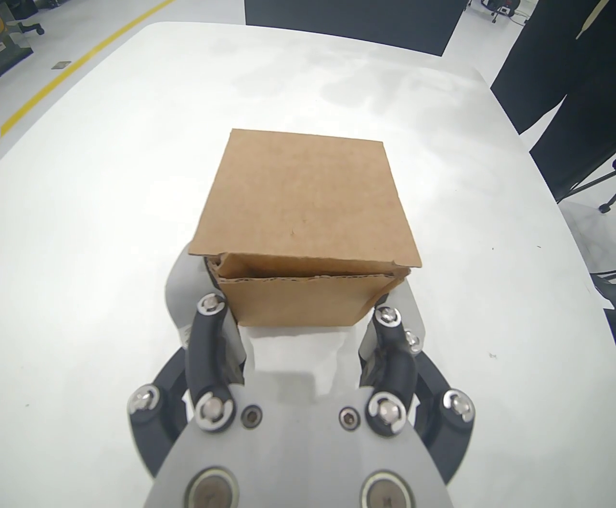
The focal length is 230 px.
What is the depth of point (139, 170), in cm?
20.8
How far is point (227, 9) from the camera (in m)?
2.282
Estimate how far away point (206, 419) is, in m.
0.055
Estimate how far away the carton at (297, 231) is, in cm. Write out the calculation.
Actual size ≈ 8.1 cm
Opposite edges: (198, 225), (413, 238)
Size in the image = sqrt((413 - 198)^2 + (238 - 225)^2) = 215 px
Depth = focal length * actual size / size in the image = 230 * 8.1 / 215 = 8.7 cm
